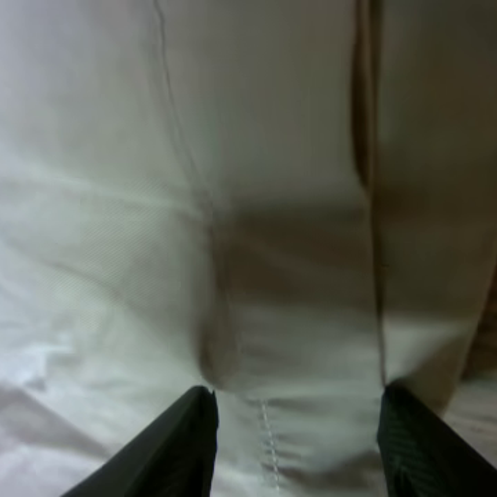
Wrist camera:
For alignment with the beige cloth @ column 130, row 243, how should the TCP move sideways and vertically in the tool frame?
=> Left: 33mm / up: 35mm
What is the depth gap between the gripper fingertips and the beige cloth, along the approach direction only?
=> 8mm
